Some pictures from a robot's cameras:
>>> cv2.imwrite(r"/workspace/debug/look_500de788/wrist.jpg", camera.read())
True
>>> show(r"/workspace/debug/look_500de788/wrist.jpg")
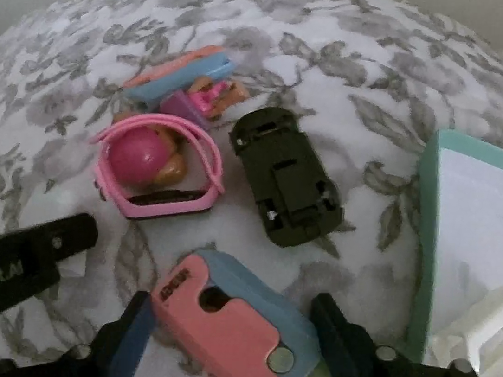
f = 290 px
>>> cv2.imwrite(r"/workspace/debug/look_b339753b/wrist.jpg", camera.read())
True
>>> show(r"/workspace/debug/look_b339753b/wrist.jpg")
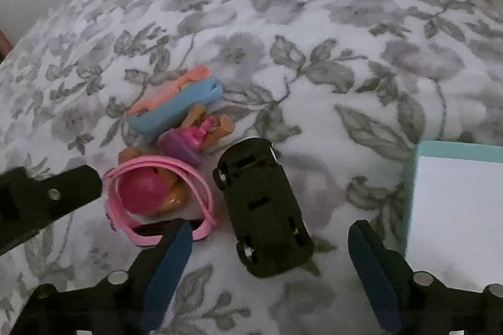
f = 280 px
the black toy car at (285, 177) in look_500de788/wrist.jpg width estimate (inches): 1.4
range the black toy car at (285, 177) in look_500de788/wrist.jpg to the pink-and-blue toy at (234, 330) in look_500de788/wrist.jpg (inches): 2.7
